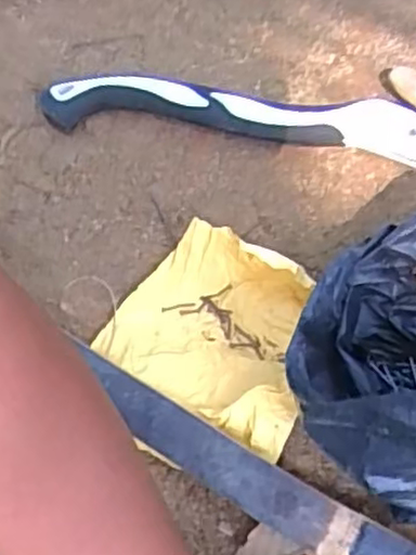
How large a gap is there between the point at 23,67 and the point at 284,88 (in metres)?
0.24

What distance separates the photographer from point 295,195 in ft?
1.82

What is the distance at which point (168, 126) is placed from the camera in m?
0.62

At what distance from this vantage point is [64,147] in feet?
2.01

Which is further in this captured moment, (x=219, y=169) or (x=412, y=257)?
(x=219, y=169)

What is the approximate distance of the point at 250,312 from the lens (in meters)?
0.51

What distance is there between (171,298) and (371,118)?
20.2 centimetres

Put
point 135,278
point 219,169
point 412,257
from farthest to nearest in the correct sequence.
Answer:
point 219,169, point 135,278, point 412,257

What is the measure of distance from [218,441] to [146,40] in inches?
15.69

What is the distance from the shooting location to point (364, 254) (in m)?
0.45

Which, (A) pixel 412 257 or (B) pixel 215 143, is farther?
(B) pixel 215 143

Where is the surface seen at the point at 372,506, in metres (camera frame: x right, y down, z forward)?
(0.099, 0.138, 0.431)

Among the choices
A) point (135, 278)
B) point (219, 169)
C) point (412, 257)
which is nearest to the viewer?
point (412, 257)

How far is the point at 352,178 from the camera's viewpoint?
0.56 meters

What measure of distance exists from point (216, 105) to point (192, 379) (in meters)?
0.23

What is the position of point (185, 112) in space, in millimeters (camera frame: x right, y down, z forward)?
(-17, -133, 594)

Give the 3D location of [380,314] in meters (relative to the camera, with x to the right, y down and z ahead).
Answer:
(0.108, 0.023, 0.446)

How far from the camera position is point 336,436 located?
0.38m

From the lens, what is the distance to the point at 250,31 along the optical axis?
677 mm

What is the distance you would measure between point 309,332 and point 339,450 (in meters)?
0.07

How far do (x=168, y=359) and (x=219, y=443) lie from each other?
0.252 feet

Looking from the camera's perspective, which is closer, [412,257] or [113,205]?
[412,257]

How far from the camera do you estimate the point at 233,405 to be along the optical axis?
460mm
